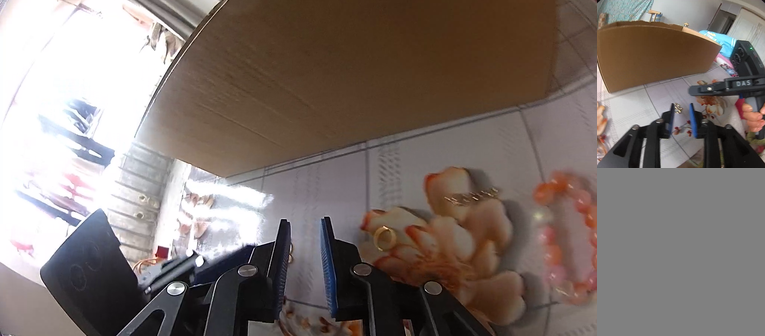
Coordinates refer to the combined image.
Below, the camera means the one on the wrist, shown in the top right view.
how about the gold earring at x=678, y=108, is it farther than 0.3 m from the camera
No
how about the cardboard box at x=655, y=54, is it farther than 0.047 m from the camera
Yes
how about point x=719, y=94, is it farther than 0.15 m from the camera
No
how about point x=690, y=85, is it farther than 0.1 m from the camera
Yes
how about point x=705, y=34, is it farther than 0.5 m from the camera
Yes
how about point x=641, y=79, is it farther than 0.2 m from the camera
No
